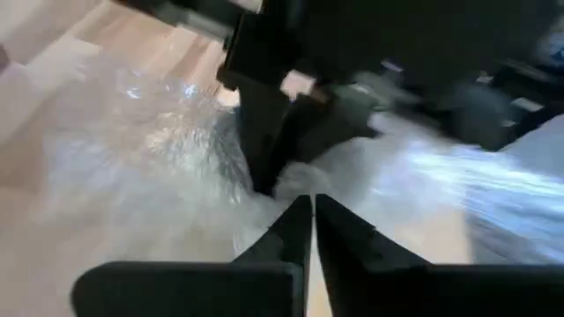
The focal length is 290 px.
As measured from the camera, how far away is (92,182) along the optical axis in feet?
0.735

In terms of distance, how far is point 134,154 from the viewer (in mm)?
237

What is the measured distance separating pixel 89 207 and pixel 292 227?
20.5 cm

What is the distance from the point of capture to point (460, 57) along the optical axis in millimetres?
91

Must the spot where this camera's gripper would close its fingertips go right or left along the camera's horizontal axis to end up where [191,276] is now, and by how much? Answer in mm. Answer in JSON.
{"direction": "left", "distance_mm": 22}

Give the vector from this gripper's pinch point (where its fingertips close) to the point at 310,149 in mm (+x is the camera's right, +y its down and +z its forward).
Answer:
(4, -26, 49)

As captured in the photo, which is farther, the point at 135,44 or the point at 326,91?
the point at 135,44

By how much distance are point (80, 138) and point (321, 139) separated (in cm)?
21.0

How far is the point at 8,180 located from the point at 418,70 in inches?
10.98

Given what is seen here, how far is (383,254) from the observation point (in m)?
0.062

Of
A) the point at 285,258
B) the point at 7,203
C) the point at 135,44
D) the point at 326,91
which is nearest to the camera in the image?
the point at 285,258

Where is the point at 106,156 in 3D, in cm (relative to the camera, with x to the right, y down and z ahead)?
(-14.8, -0.4, 23.5)

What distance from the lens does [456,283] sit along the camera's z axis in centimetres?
3.5

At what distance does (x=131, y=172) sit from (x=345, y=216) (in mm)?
203

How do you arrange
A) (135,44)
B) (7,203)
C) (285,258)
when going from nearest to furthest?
(285,258)
(7,203)
(135,44)

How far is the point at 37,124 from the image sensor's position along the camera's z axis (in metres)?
0.236

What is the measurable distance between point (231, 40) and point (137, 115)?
172 millimetres

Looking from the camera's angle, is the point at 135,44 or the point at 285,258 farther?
the point at 135,44

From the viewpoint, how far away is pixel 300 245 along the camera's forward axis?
2.65 inches

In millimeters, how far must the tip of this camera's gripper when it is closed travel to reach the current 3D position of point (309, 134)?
56

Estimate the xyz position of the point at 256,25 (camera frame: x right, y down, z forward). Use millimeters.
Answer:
(-12, -58, 120)

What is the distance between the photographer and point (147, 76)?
0.951ft

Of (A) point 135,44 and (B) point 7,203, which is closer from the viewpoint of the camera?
(B) point 7,203

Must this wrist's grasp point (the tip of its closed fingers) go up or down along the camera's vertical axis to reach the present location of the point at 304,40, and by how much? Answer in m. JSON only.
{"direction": "up", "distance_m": 0.066}

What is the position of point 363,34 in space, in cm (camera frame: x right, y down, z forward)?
(2.7, -4.3, 9.7)

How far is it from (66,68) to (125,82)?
5.5 centimetres

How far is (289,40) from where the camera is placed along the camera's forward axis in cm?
11.9
